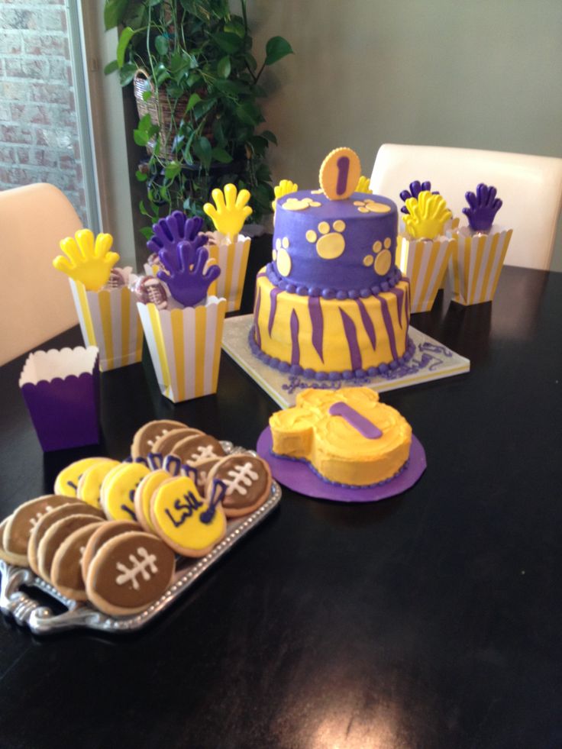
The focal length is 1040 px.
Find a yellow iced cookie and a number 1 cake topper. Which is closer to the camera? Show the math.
Yellow iced cookie: pixel (186, 518), depth ≈ 101.6 cm
Number 1 cake topper: pixel (340, 173), depth ≈ 134.3 cm
Comparison: 101.6 < 134.3
Answer: yellow iced cookie
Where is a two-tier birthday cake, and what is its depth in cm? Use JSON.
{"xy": [334, 281], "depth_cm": 134.5}
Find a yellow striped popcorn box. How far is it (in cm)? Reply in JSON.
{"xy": [185, 347], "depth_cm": 126.8}
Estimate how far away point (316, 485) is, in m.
1.14
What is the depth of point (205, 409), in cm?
129.0
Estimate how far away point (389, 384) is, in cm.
134.4
